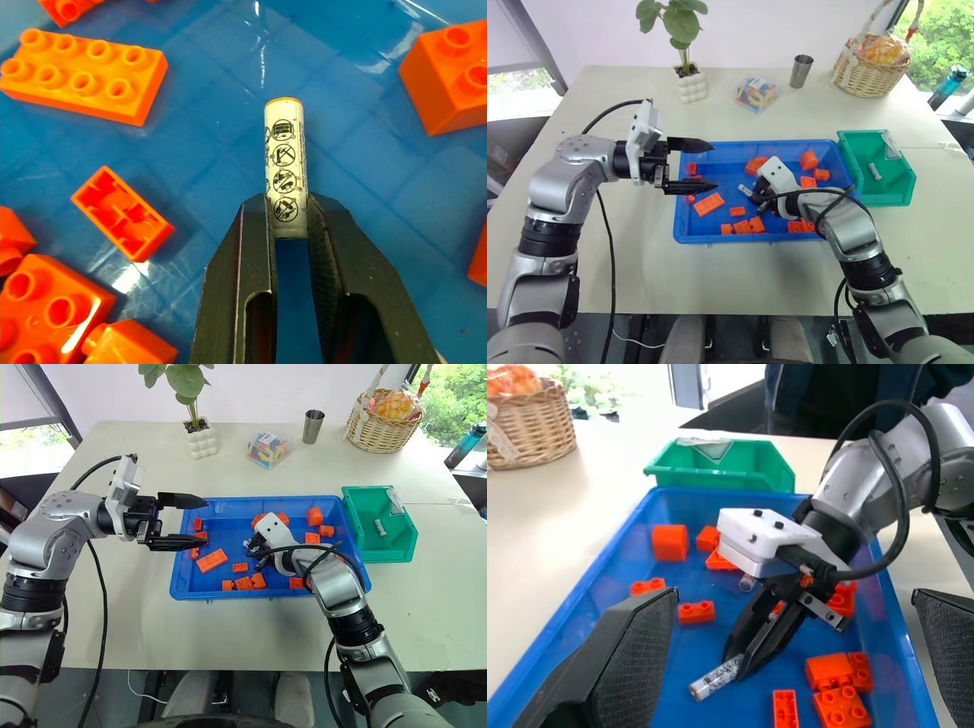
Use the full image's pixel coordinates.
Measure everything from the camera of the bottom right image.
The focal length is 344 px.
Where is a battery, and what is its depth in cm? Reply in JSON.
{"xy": [715, 679], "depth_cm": 23.9}
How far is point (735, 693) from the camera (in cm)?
24.5
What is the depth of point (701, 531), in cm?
38.0
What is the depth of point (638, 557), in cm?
32.3
